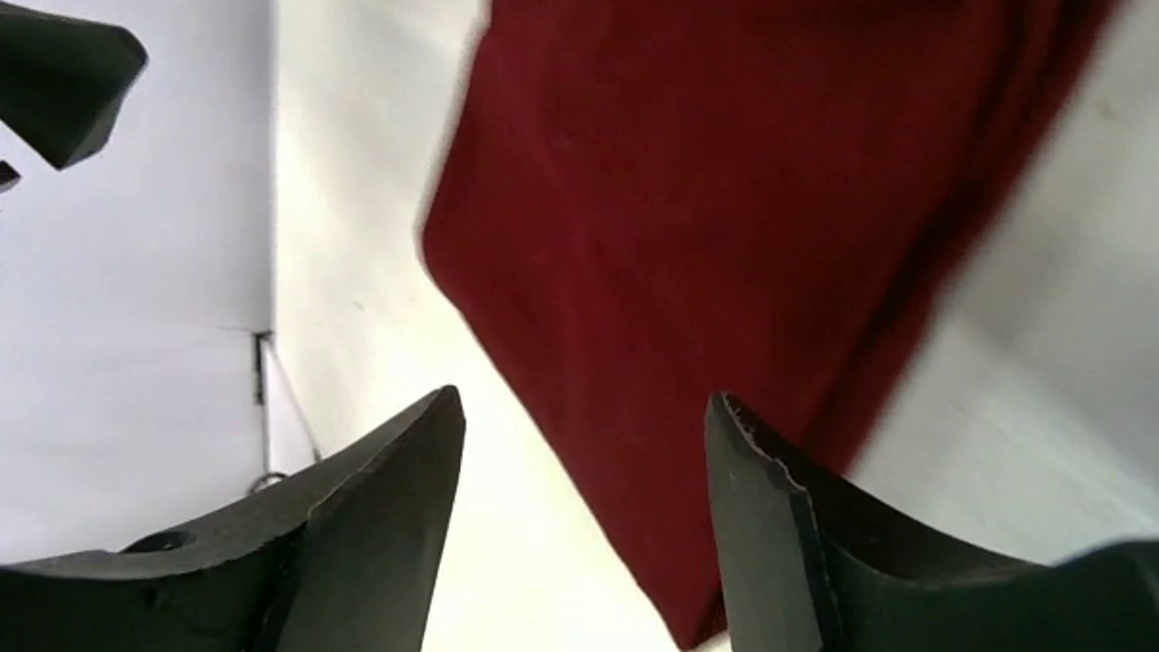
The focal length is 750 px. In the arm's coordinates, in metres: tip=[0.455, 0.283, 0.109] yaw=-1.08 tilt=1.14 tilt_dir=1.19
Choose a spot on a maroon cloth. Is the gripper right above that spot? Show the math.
Maroon cloth: at (770, 77)
Where the gripper would land: (804, 374)
Gap right in the picture ≈ -0.014 m
Gap up in the picture ≈ 0.074 m
Picture right, in the arm's axes = (cos(yaw), sin(yaw)) = (cos(-1.08), sin(-1.08)) = (0.471, -0.882)
Picture up, in the arm's axes = (-sin(yaw), cos(yaw)) = (0.882, 0.471)
Move = gap right × picture right + gap up × picture up = -0.014 × (0.471, -0.882) + 0.074 × (0.882, 0.471) = (0.059, 0.047) m
Goal = tip + move = (0.455, 0.283) + (0.059, 0.047) = (0.514, 0.330) m
Distance to move = √(0.059² + 0.047²) = 0.075 m
Lined up (within 0.02 m)? 0.075 ≥ 0.02, so no
